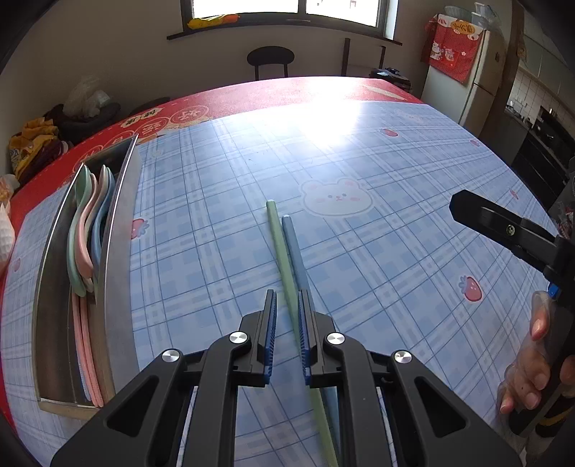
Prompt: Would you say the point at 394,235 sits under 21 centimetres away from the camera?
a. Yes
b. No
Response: a

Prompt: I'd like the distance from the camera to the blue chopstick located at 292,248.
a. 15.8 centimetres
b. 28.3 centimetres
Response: a

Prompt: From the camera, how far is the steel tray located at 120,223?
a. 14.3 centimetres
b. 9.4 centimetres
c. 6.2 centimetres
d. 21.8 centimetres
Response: a

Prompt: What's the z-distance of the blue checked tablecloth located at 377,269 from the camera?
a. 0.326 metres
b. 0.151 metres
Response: b

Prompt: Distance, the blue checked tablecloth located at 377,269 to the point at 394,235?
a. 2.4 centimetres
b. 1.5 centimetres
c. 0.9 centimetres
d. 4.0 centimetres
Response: d

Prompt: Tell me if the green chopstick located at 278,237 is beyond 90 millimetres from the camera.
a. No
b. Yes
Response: b

